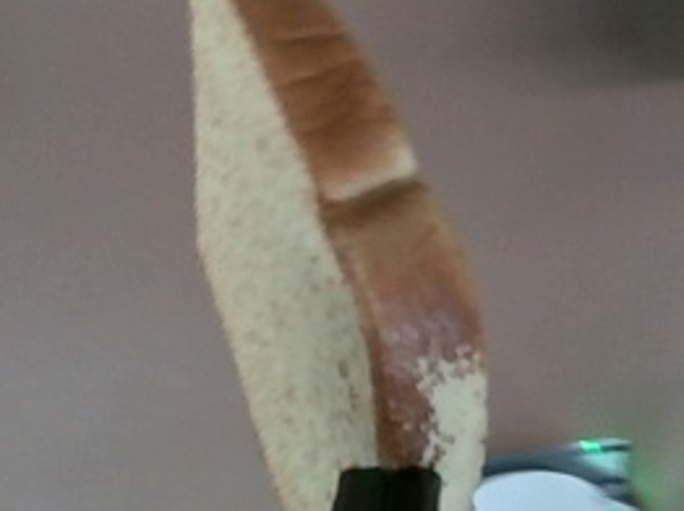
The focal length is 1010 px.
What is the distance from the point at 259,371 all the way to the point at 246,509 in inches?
21.74

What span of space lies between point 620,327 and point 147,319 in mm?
298

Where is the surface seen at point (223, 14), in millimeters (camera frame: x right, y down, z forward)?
(-22, -46, 193)

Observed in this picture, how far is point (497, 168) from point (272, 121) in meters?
0.40

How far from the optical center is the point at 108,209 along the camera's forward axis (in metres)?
0.56

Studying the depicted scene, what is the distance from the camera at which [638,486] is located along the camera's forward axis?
0.77 meters

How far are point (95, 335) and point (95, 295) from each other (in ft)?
0.10

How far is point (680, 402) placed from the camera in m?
0.71

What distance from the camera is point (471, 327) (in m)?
0.16

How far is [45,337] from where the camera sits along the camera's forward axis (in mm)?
617

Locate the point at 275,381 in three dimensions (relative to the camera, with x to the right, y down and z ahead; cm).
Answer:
(-1.2, 2.4, 19.7)

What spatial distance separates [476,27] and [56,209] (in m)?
0.24

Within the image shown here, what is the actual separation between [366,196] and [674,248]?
0.50m

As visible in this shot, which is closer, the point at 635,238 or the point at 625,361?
the point at 635,238

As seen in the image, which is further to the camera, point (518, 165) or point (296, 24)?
point (518, 165)

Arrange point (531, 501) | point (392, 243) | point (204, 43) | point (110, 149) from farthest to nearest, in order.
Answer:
point (531, 501) > point (110, 149) > point (204, 43) > point (392, 243)

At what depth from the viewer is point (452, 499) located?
163 mm

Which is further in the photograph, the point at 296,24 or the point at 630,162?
the point at 630,162

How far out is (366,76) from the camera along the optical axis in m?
0.18

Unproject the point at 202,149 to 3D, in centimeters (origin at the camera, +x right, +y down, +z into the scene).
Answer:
(-2.9, -2.3, 21.7)

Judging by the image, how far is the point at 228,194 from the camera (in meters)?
0.20

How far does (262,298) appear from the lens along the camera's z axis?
0.638 feet

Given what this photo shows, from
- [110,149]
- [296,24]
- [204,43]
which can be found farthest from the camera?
[110,149]
